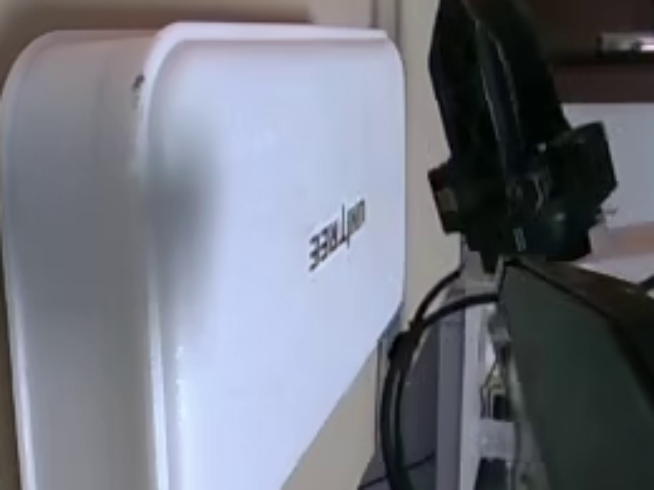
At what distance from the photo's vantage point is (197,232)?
0.15m

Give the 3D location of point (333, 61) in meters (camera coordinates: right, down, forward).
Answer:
(0.001, -0.039, 0.216)

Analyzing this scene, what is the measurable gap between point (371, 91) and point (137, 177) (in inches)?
5.01

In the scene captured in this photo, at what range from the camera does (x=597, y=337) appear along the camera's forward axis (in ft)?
0.35

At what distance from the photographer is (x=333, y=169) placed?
0.709 feet

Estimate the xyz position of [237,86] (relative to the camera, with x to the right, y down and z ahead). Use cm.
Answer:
(-1.4, -2.5, 16.0)

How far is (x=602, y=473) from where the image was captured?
103 mm

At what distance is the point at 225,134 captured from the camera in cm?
15.6

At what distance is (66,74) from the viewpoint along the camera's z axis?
0.448 feet

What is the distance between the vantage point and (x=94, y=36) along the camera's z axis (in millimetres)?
146

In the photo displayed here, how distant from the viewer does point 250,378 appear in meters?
0.17

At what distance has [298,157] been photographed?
0.19 m

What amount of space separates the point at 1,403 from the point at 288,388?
0.06m

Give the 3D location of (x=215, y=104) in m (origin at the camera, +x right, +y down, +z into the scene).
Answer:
(-0.017, -0.021, 0.151)

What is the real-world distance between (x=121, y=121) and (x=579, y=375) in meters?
0.07
